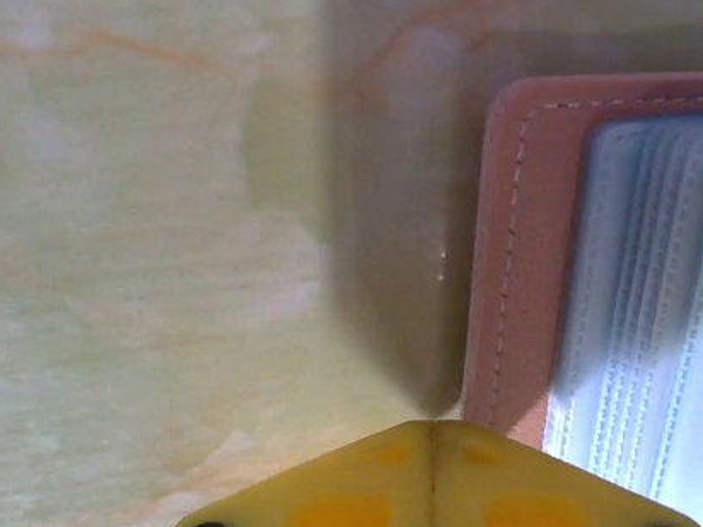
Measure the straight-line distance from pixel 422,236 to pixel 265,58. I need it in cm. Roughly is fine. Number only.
3
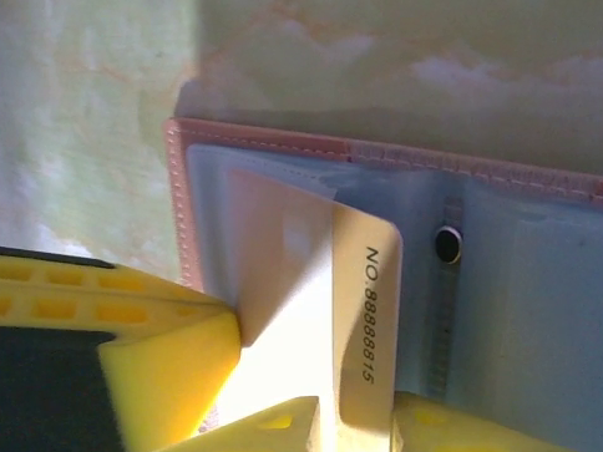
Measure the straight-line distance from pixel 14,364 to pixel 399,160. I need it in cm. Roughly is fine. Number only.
8
